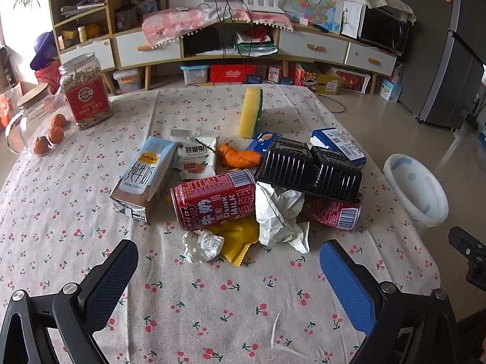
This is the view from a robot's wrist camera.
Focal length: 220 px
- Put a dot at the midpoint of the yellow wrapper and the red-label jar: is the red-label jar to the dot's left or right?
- left
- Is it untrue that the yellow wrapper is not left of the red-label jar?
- no
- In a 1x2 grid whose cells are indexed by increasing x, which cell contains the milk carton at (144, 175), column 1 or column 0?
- column 0
